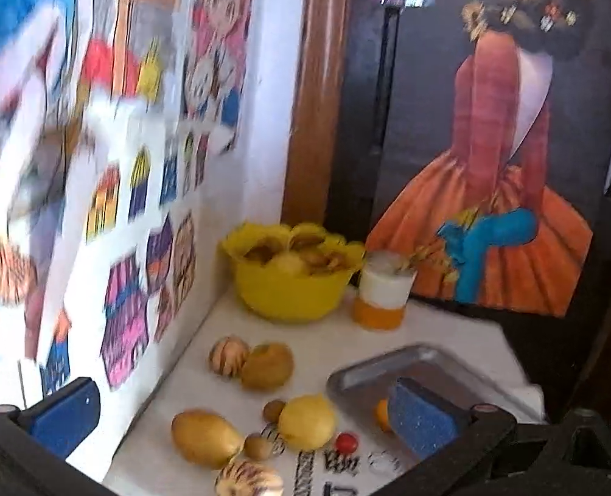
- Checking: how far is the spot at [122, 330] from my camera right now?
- 33.6 centimetres
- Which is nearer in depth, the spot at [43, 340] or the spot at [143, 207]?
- The spot at [43, 340]
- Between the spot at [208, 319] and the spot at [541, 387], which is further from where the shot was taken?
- The spot at [541, 387]
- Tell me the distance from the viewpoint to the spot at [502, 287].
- 101.9 centimetres
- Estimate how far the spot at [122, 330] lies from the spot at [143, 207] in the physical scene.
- 10.1 centimetres
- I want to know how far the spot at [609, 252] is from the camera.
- 98.4 centimetres
